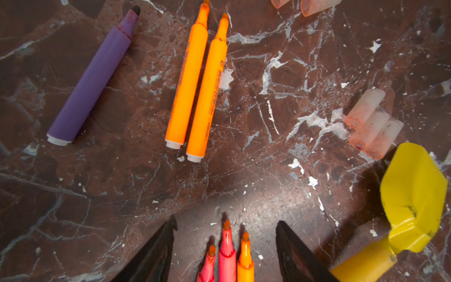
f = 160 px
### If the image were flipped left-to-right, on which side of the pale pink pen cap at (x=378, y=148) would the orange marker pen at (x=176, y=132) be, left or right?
Right.

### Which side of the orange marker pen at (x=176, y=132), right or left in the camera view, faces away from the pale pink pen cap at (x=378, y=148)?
Left.

